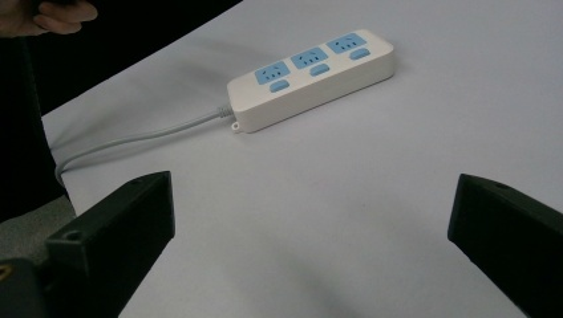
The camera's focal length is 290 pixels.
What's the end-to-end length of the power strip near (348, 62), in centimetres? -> ~16.1cm.
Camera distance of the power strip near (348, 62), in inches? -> ~10.7in.
